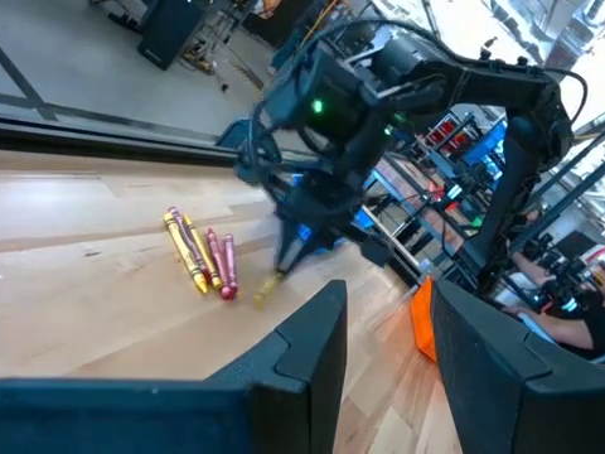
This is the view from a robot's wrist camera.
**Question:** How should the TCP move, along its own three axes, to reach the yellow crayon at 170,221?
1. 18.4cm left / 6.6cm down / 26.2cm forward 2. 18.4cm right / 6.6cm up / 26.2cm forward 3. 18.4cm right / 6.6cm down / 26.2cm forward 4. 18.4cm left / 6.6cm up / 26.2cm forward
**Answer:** 1

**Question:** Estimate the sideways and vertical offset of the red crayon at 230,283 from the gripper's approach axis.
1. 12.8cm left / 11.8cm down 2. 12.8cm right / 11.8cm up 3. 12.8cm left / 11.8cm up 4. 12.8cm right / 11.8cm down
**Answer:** 1

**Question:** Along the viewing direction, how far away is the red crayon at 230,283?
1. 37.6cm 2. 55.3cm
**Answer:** 1

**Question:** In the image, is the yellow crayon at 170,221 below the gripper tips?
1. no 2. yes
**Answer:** 1

